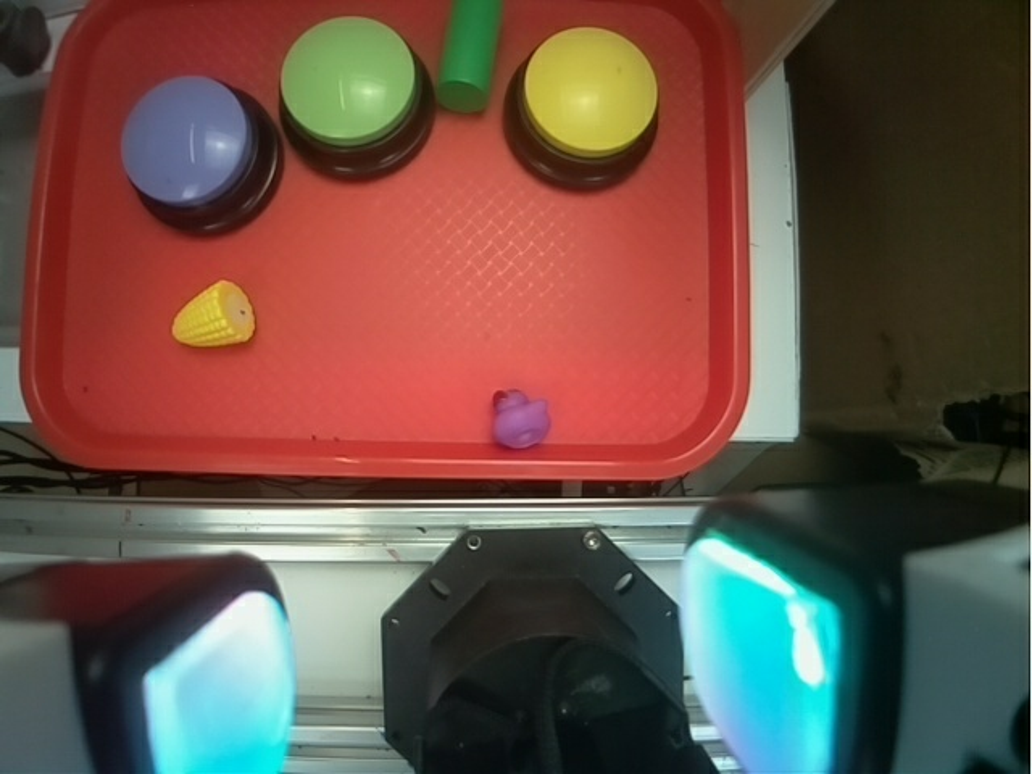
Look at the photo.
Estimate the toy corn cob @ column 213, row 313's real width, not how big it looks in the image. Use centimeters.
3.7 cm
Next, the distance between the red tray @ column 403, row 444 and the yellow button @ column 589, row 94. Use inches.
8.0 in
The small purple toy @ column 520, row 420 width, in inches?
1.2 in
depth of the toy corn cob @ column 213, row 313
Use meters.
0.262 m
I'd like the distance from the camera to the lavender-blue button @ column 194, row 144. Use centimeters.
25.7 cm
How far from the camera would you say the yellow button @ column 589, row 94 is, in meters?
0.261 m
